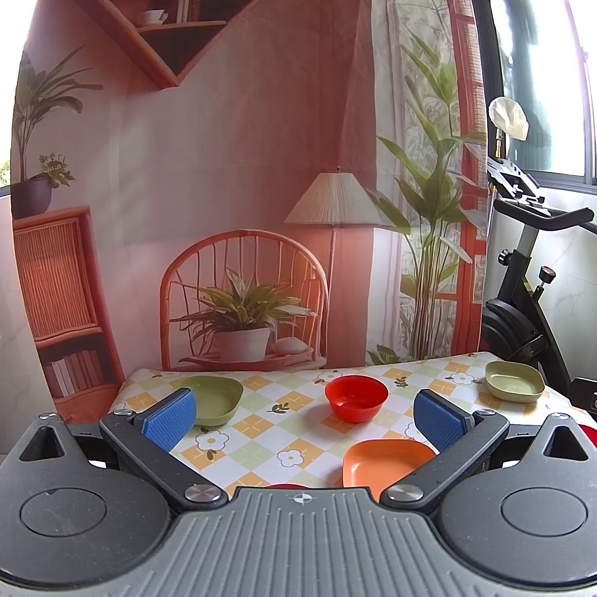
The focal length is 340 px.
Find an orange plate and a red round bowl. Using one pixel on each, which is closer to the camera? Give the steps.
Orange plate: at (372, 463), depth ≈ 50.1 cm
Red round bowl: at (357, 398), depth ≈ 66.3 cm
Compare the depths: 50.1 < 66.3
Answer: orange plate
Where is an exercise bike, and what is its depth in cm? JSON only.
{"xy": [515, 330], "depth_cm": 96.3}
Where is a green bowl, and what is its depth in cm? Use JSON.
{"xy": [216, 394], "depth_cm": 68.5}
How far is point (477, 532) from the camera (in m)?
0.044
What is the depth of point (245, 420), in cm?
62.1
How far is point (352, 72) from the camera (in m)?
0.682
